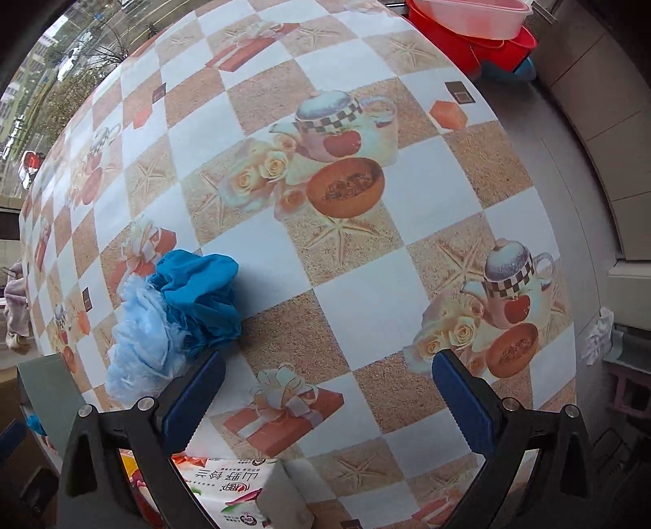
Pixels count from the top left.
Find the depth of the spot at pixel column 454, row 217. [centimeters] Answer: 16.5 cm
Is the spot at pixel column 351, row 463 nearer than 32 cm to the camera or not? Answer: yes
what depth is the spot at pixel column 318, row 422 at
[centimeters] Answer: 18.1 cm
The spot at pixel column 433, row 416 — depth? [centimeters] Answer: 17.2 cm
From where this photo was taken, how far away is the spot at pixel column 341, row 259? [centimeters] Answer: 17.5 cm
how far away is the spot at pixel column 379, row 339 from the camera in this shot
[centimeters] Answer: 17.4 cm
